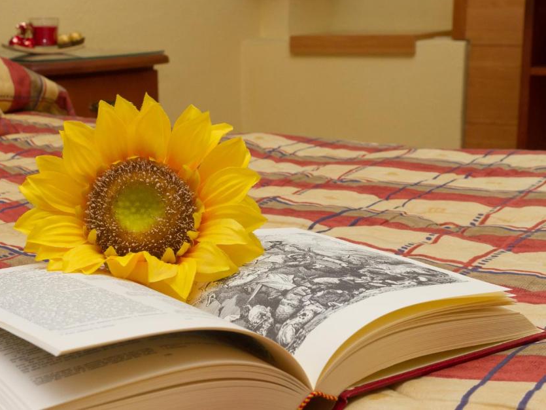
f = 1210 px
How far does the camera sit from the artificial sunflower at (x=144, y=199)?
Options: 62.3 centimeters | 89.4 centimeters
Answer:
62.3 centimeters
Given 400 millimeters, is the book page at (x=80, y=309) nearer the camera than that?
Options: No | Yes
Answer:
No
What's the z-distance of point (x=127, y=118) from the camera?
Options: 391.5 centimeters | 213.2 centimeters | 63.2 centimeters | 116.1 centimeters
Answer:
63.2 centimeters
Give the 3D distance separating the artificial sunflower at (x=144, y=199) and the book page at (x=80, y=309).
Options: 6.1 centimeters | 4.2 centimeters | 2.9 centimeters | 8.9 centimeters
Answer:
8.9 centimeters
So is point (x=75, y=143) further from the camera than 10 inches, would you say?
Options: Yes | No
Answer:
Yes
